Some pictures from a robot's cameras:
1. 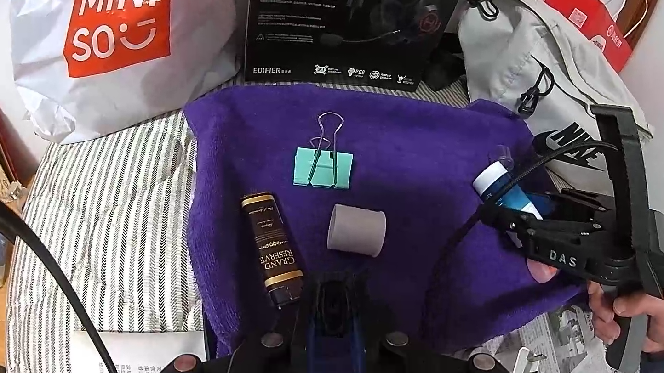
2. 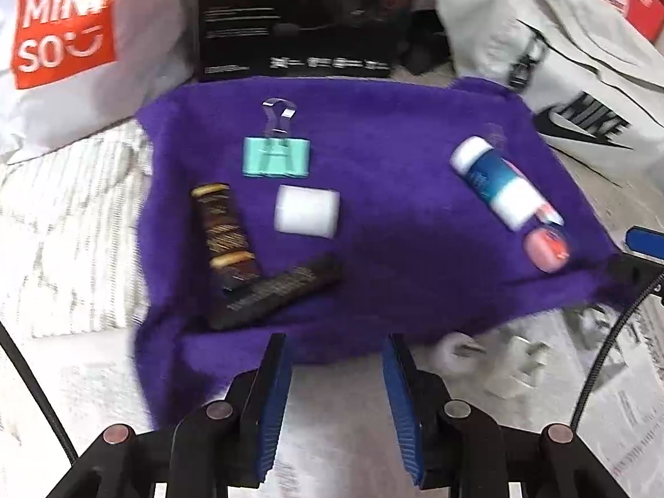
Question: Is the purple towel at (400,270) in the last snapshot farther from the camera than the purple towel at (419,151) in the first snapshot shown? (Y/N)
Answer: N

